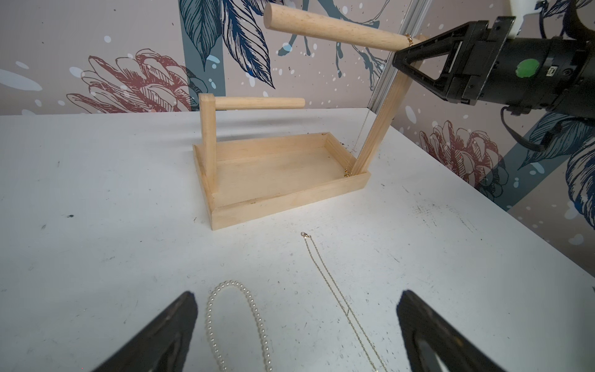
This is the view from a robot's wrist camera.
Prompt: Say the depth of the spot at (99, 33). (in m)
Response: Approx. 0.383 m

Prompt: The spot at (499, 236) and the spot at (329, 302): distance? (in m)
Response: Approx. 0.408 m

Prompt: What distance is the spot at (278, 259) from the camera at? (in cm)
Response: Approx. 28.5 cm

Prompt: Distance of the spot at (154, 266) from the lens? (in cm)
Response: Approx. 24.6 cm

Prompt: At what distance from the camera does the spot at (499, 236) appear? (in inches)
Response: Approx. 16.7 in

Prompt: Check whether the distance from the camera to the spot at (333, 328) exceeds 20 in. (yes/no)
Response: No

